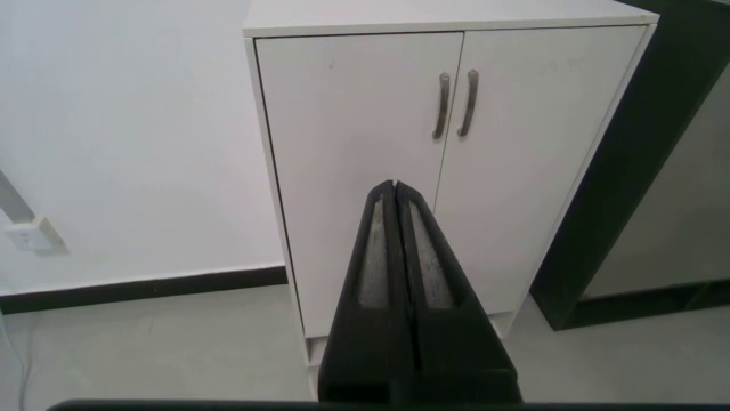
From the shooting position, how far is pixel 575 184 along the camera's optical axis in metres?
0.593

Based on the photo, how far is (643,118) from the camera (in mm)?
614

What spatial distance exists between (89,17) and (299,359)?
2.449 ft

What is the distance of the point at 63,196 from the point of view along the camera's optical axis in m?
0.748

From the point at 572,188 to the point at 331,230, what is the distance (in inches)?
15.37

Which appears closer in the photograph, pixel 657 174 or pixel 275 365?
pixel 657 174

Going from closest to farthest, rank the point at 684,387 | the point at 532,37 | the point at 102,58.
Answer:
1. the point at 532,37
2. the point at 102,58
3. the point at 684,387

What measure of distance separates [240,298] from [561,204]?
77.1 centimetres

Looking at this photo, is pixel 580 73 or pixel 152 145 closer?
pixel 580 73

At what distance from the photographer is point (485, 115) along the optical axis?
477mm

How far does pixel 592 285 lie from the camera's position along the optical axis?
2.618 ft

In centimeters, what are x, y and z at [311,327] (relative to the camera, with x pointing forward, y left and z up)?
(70.5, 9.5, -21.9)

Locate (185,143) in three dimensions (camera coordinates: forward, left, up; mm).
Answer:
(713, 338, 129)

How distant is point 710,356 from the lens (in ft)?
2.927

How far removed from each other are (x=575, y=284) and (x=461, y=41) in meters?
0.649

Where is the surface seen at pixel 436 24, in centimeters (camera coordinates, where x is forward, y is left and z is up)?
(38.7, -7.7, 19.4)

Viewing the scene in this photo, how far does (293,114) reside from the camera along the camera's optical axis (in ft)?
1.383

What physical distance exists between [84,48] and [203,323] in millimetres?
625

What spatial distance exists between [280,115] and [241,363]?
647 millimetres

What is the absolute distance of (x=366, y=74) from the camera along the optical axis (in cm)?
41.0

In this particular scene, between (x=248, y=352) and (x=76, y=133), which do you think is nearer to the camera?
(x=76, y=133)

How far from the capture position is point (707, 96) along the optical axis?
524 mm

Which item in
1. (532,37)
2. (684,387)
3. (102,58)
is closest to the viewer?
(532,37)
